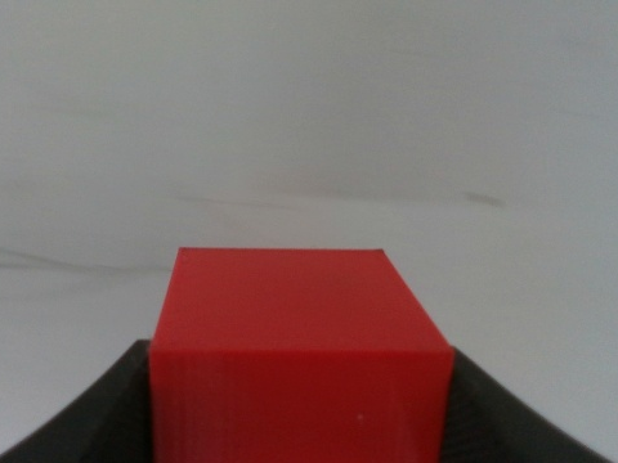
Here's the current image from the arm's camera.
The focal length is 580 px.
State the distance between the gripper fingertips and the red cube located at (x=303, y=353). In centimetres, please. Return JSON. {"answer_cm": 1.5}
